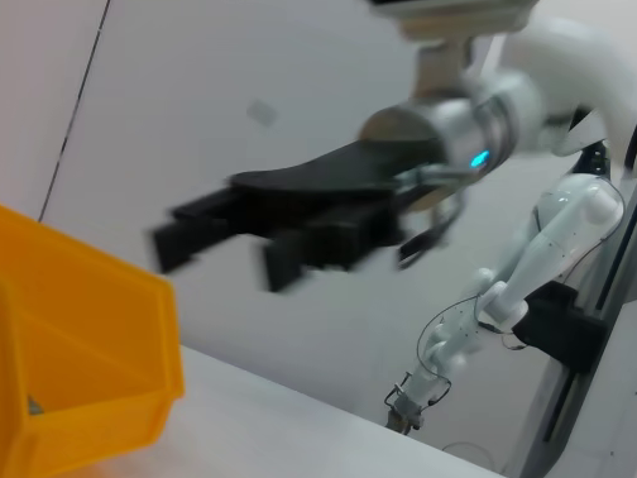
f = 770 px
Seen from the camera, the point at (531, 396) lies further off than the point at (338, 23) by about 1.447 metres.
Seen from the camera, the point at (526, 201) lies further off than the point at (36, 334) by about 1.827 metres.
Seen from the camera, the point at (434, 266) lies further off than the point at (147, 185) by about 1.574 metres.
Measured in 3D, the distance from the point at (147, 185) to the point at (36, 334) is 0.340 metres.
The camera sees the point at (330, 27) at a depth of 0.810 metres.
